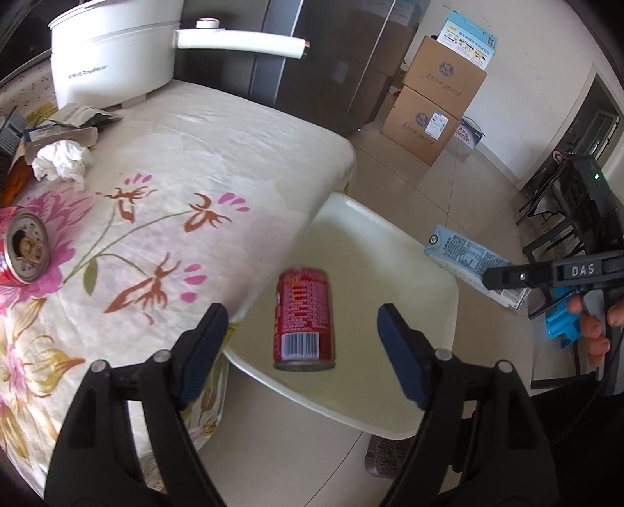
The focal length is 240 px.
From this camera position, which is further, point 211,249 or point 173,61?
point 173,61

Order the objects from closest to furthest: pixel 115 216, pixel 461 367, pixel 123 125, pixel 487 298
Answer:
pixel 461 367 < pixel 115 216 < pixel 123 125 < pixel 487 298

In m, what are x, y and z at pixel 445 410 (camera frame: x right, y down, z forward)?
(0.039, 0.045, 0.045)

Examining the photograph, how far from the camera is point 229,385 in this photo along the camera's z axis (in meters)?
0.347

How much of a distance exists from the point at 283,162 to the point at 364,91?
2.387ft

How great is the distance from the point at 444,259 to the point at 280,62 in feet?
1.310

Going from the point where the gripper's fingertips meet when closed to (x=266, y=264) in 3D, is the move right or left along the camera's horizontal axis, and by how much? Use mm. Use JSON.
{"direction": "left", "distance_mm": 21}

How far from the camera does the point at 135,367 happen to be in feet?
0.208

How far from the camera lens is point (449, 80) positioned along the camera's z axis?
0.734m

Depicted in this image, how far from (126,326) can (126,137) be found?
0.688 ft

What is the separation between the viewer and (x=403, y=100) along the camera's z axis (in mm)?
915

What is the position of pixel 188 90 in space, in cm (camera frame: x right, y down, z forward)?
(-17.5, -23.9, 28.3)

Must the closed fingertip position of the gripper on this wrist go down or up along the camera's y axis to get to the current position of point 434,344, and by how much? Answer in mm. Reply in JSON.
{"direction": "down", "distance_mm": 79}

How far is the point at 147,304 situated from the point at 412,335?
13.3 centimetres

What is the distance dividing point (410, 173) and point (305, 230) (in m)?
0.923

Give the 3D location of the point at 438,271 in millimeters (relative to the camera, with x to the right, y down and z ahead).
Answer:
(176, 33, 272)

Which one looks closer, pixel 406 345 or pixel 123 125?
pixel 406 345

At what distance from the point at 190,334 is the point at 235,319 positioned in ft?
0.148

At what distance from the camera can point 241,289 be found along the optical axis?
0.133 m

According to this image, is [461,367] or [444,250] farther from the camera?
[444,250]

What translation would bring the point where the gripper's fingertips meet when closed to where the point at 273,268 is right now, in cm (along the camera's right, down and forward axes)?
(-1.8, -2.1, 2.0)

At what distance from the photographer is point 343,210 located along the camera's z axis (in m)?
0.290

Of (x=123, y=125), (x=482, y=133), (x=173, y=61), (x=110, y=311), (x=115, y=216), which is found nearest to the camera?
(x=110, y=311)

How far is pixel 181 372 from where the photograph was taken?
6.3cm

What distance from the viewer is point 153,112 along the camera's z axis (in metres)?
0.230

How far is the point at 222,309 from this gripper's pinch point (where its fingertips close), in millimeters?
45

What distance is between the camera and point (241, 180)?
0.613 feet
